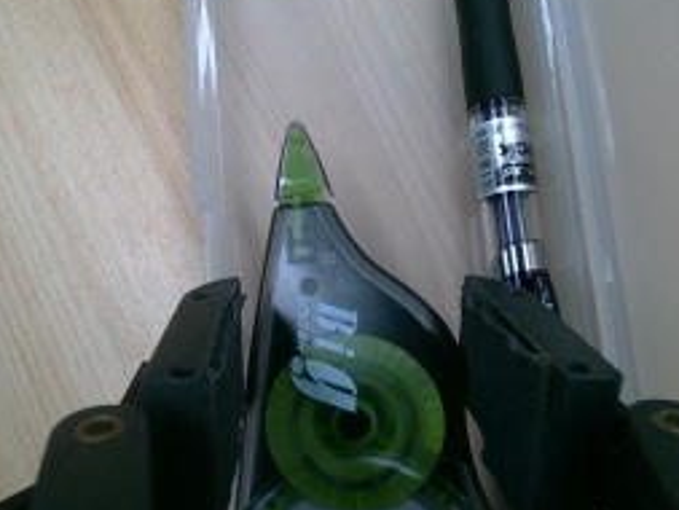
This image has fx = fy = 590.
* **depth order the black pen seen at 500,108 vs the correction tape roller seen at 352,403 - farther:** The black pen.
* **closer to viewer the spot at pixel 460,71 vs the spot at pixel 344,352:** The spot at pixel 344,352.
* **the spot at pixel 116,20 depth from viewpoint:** 141 millimetres.
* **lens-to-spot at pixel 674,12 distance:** 135 millimetres.
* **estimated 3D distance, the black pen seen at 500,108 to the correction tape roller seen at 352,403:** 71 millimetres.
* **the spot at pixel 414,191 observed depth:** 130 millimetres.
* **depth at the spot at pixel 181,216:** 132 millimetres.
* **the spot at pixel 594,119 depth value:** 132 millimetres.
